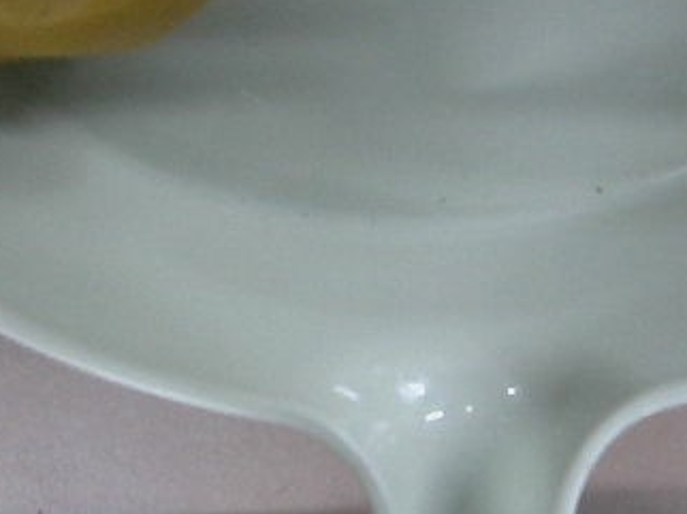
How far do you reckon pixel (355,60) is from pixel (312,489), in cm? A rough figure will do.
I get 11 cm.

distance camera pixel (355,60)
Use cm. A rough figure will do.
19 cm.

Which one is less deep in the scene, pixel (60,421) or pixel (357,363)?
Pixel (357,363) is nearer the lens.

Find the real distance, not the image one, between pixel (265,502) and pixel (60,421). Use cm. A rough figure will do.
Somewhere around 5 cm.

